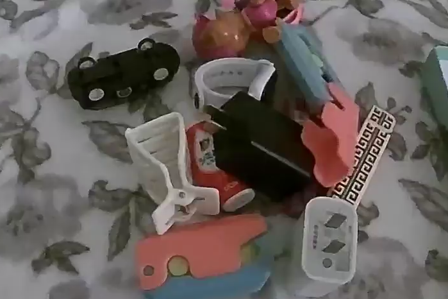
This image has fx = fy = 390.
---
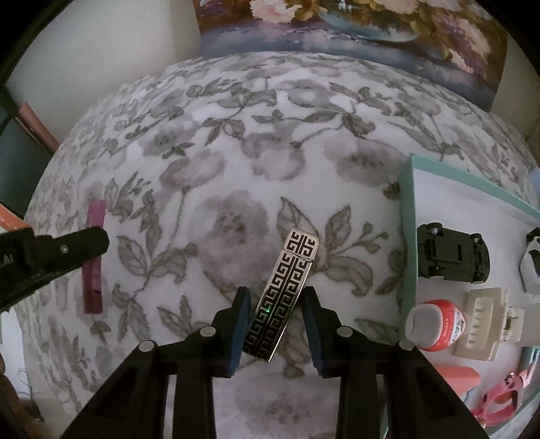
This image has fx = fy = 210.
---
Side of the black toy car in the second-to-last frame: left.
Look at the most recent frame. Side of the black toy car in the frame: right.
